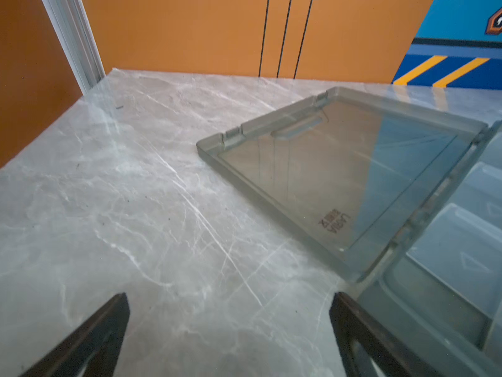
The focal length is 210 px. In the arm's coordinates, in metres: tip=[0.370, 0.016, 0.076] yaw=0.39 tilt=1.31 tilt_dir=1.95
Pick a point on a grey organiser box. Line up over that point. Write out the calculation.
Grey organiser box: pixel (343, 160)
Where the gripper would land: (224, 344)
Offset right in the picture ~ 0.143 m
Offset up in the picture ~ 0.174 m
Picture right, in the arm's axes = (cos(yaw), sin(yaw)) = (cos(0.39), sin(0.39)) = (0.925, 0.380)
Picture up, in the arm's axes = (-sin(yaw), cos(yaw)) = (-0.380, 0.925)
Move = offset right * picture right + offset up * picture up = 0.143 * (0.925, 0.380) + 0.174 * (-0.380, 0.925) = (0.066, 0.215) m
Target = tip + move = (0.370, 0.016) + (0.066, 0.215) = (0.436, 0.231) m
Length of the move = sqrt(0.066**2 + 0.215**2) = 0.225 m
Lined up to begin with (within 0.02 m)? 0.225 >= 0.02, so no
